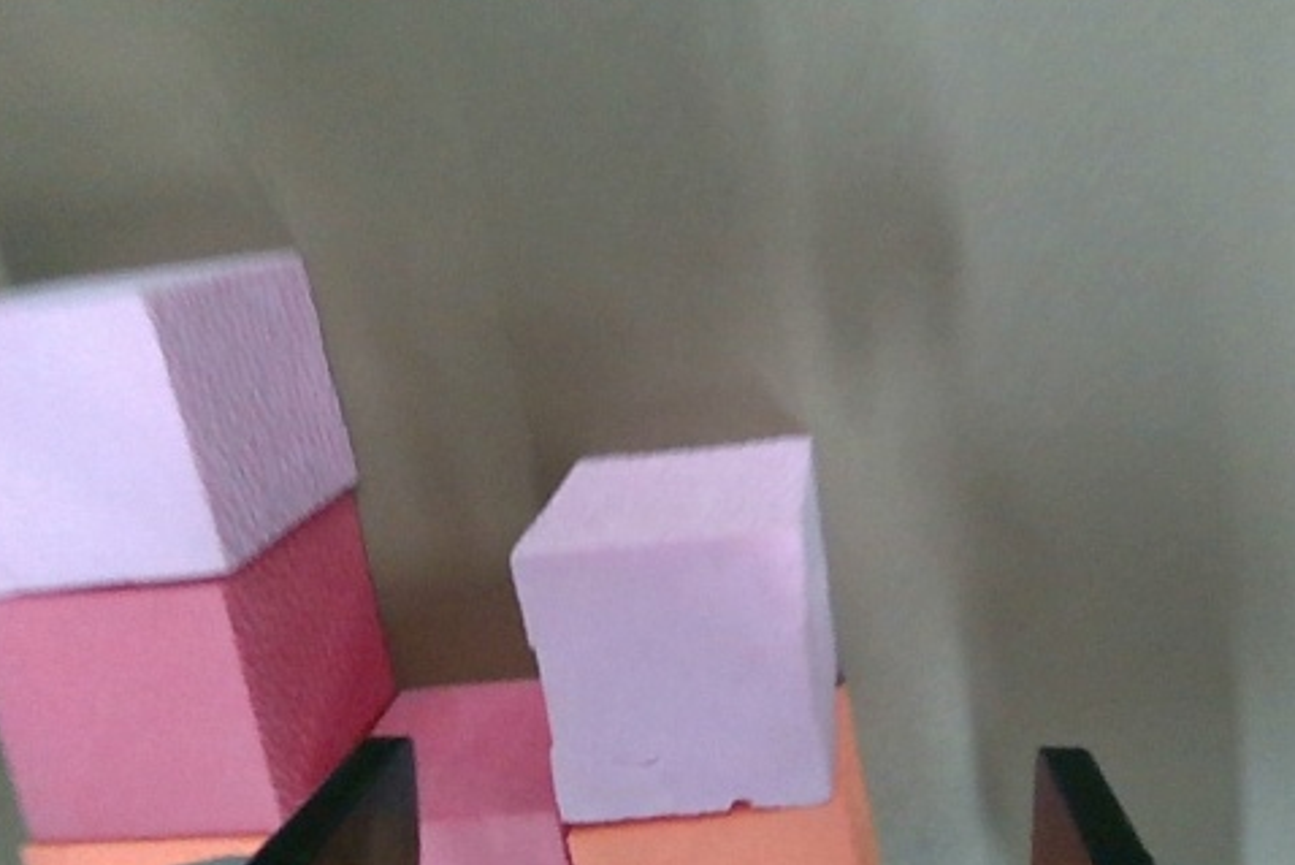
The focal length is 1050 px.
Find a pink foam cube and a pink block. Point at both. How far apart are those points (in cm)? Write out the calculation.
Pink foam cube: at (155, 706), depth: about 21.9 cm
Pink block: at (667, 570), depth: about 20.5 cm
Gap in the image plane: about 11.4 cm
Depth gap = 21.9 - 20.5 = 1.4 cm
Straight-line distance = sqrt(gap in the image plane^2 + depth gap^2) = sqrt(11.4^2 + 1.4^2) = 11.5 cm
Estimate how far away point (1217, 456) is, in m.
0.254
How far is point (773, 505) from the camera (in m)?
0.217
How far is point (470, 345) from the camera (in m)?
0.257
